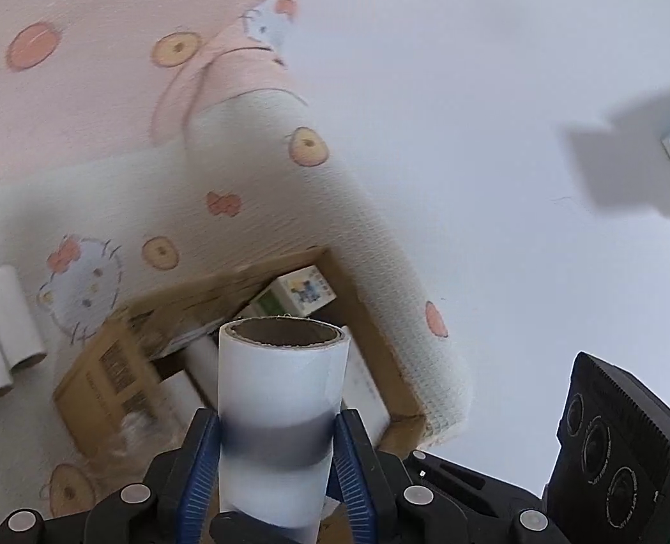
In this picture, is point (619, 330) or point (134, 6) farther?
point (619, 330)

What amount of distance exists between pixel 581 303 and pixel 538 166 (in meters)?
0.23

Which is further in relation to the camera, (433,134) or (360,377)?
(433,134)

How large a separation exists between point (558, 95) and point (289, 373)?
2.183 feet

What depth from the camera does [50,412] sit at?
0.947 feet

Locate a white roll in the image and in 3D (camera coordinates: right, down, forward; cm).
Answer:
(280, 392), at (-1.5, 3.4, 10.6)

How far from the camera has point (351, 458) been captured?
0.09 m

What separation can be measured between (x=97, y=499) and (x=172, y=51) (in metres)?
0.58

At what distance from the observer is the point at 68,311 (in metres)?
0.36

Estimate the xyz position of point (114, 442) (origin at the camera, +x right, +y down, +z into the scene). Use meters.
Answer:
(-0.159, 0.121, 0.233)

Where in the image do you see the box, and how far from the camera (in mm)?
(221, 284), 310 mm

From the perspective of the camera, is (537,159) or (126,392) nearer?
(126,392)

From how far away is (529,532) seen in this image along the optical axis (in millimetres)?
63

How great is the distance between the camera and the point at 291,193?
1.604 feet

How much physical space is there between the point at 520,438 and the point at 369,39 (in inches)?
27.65

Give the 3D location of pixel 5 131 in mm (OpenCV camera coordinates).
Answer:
(-396, -195, 339)

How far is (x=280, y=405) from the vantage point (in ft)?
0.35

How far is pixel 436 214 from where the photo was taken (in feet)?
1.89

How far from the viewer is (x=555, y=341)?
22.32 inches
